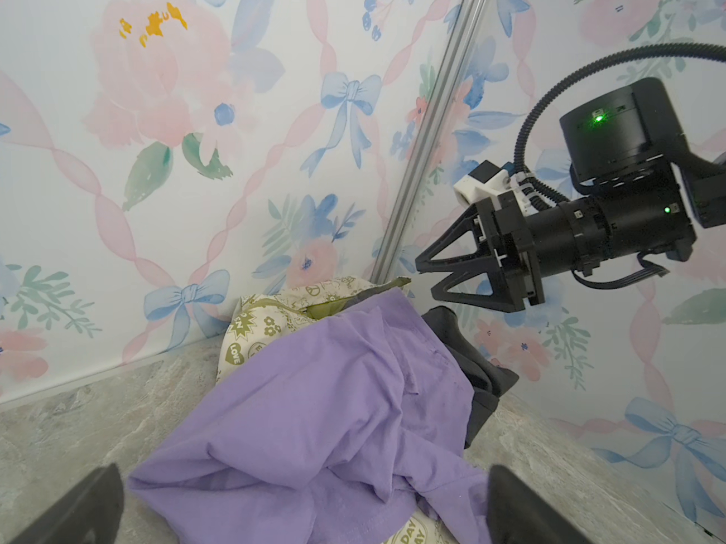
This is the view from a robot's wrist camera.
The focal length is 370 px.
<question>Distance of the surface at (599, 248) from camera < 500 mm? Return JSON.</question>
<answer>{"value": true}</answer>
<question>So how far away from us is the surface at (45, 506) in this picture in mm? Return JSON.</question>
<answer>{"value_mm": 315}</answer>
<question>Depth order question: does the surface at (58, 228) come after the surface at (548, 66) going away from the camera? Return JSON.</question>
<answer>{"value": false}</answer>
